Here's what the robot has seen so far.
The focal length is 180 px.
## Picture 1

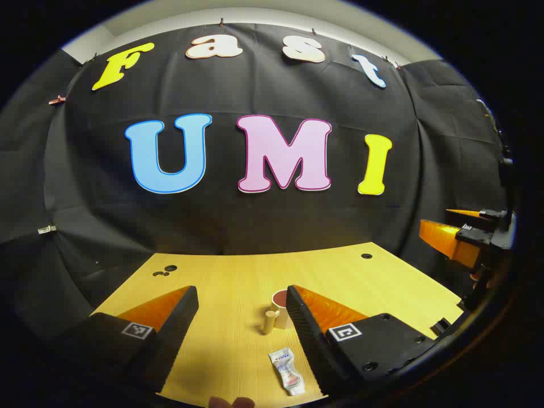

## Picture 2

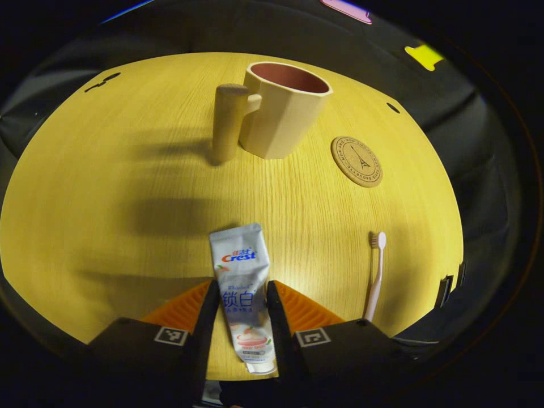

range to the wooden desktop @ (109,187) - 13.4 cm
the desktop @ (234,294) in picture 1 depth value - 47.3 cm
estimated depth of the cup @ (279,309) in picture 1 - 32.8 cm
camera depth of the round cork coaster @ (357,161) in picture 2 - 23.6 cm
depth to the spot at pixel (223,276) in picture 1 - 57.0 cm
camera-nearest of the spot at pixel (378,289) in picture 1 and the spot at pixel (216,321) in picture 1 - the spot at pixel (216,321) in picture 1
